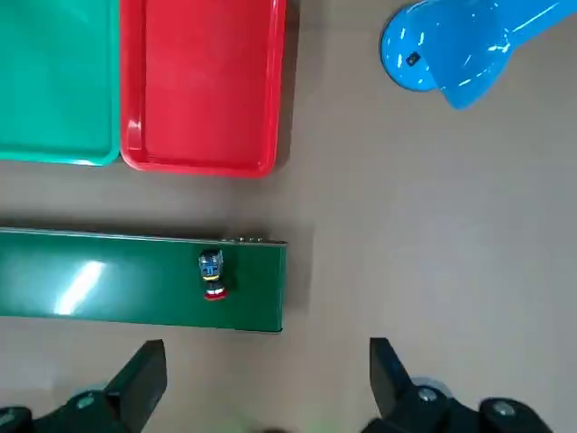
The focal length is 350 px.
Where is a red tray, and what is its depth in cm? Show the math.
Location: (201, 60)
Opposite edges: (121, 88), (279, 88)
Size in pixels = 279 - 121 = 158 px
Physical size ≈ 26.1 cm
Depth = focal length * physical size / size in pixels = 350 * 26.1 / 158 = 57.8 cm
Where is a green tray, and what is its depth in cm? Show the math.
Location: (57, 274)
Opposite edges: (138, 322), (143, 236)
Size in pixels = sqrt((143 - 138)^2 + (322 - 236)^2) = 86 px
Physical size ≈ 15.1 cm
Depth = focal length * physical size / size in pixels = 350 * 15.1 / 86 = 61.5 cm
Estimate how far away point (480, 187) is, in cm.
62.7
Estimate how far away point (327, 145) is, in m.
0.615
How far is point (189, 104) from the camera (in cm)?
60.2
